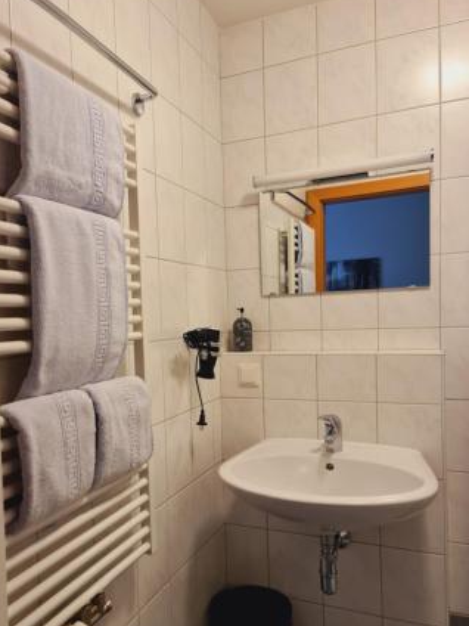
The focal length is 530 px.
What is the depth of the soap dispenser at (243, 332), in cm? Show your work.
Edges: (242, 306), (242, 352)
Physical size ~ 18.0 cm
Size in the image = 352 - 306 = 46 px
Depth = focal length * physical size / size in the image = 530 * 18.0 / 46 = 207.4 cm
